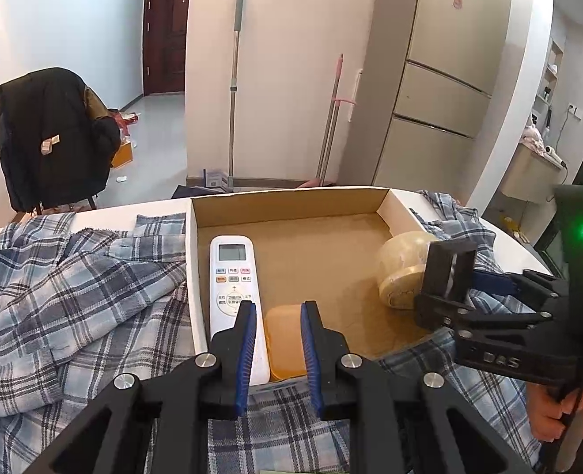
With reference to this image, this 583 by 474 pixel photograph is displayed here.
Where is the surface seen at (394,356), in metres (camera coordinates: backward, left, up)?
(-0.205, -0.090, -0.102)

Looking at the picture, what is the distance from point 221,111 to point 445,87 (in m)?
1.124

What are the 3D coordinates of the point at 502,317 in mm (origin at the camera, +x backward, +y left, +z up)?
(-123, -130, -49)

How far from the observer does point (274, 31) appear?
1.076 meters

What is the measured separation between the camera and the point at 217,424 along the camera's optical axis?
14.8 cm

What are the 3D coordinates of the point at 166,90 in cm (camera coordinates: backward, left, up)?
(-329.4, 183.1, 219.0)

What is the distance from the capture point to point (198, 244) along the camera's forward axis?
259 mm

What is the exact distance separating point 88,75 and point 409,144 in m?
2.807

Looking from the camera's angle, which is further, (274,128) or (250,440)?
(274,128)

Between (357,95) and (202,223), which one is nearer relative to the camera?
(202,223)

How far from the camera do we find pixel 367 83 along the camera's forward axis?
3.948 feet

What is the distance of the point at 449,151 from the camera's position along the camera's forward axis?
43.84 inches

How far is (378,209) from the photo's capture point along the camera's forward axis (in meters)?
0.339

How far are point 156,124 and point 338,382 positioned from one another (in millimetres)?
2997

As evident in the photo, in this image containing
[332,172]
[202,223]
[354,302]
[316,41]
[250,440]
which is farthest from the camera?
[332,172]

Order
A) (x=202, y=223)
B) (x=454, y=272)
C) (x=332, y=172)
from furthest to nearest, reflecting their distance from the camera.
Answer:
(x=332, y=172) > (x=202, y=223) > (x=454, y=272)

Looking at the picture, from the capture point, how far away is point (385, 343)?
0.213 metres

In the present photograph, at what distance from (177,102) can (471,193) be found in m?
3.446

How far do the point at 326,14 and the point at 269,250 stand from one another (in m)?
1.392

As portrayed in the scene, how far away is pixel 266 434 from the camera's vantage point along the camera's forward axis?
5.80 inches

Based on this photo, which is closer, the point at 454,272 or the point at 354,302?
the point at 454,272

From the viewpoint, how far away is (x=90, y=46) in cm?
156.4

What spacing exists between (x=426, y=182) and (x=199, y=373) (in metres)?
1.398
